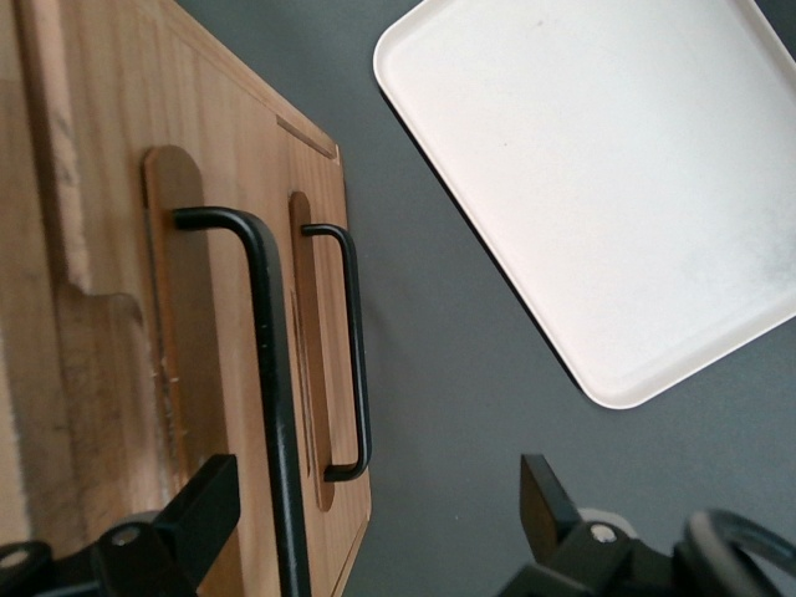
[INFO] the black handle seen at (336,473) lateral side vs the fingertips: left
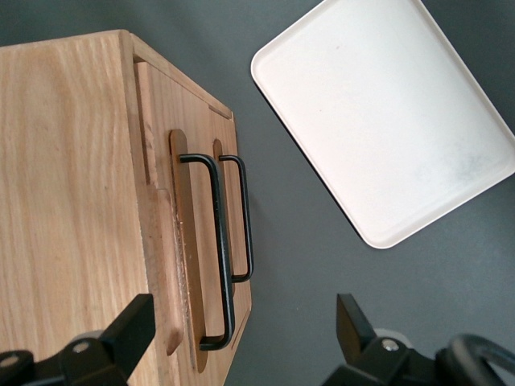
[INFO] the tray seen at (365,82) lateral side vs the fingertips: right
